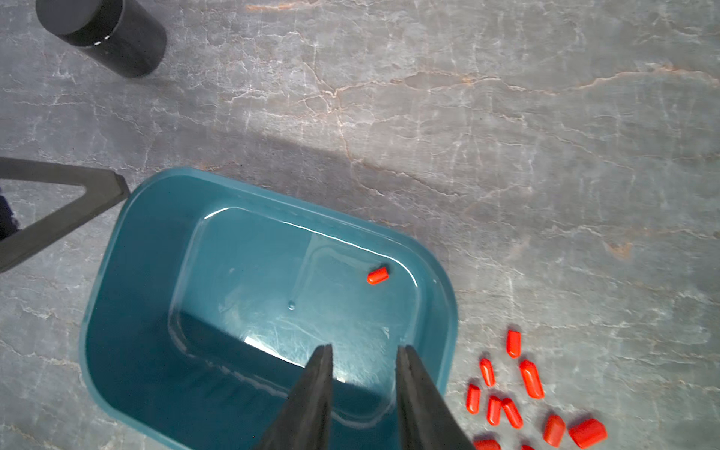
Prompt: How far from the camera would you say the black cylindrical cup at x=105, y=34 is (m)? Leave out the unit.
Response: 0.212

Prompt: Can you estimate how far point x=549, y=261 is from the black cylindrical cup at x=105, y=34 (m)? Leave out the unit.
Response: 0.410

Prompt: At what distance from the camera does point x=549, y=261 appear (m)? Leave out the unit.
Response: 0.208

